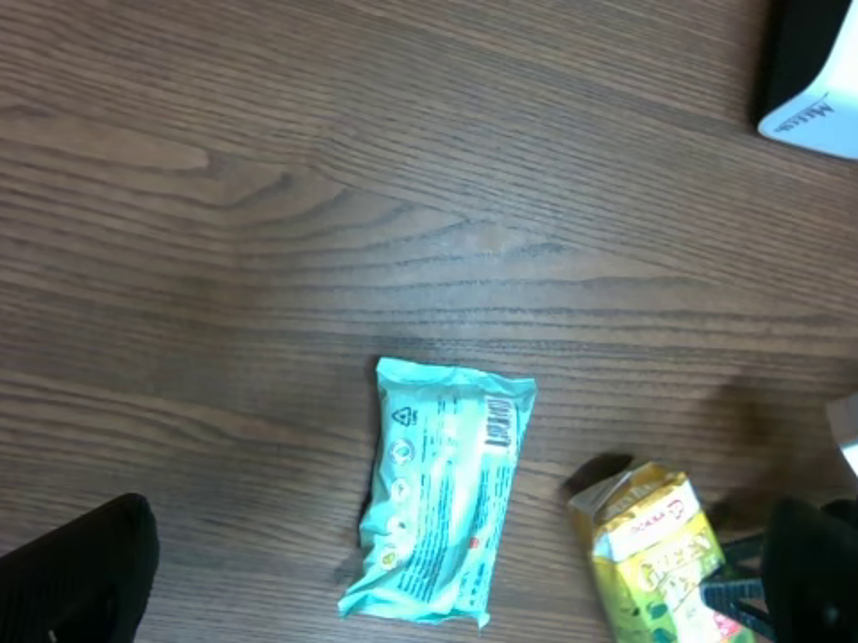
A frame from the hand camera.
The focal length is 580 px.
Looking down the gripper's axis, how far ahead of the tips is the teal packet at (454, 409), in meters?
I'd say 0.168 meters.
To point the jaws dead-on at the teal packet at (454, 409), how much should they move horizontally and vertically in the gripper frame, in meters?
The gripper should go 0.002 meters to the right and 0.092 meters down.
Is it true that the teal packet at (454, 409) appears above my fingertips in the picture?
Yes.
